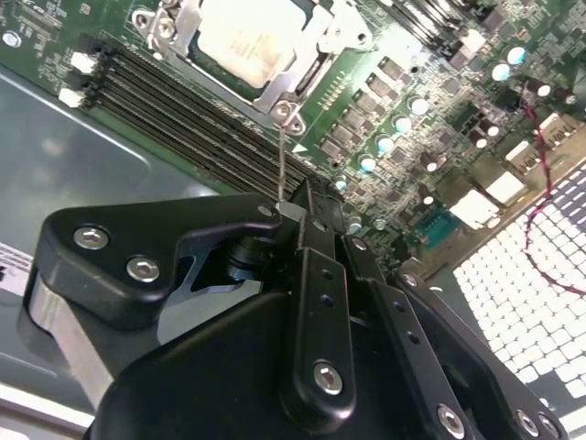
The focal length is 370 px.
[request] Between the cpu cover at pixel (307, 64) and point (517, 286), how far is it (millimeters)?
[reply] Close to 148 mm.
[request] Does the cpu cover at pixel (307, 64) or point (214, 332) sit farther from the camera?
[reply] The farther one is the cpu cover at pixel (307, 64).
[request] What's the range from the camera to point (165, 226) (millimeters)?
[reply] About 83 mm from the camera.
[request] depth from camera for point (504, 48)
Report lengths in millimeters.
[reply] I'd estimate 178 mm.
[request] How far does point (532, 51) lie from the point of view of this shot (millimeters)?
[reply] It's 180 mm away.
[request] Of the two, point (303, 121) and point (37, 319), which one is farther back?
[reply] Looks like point (303, 121).
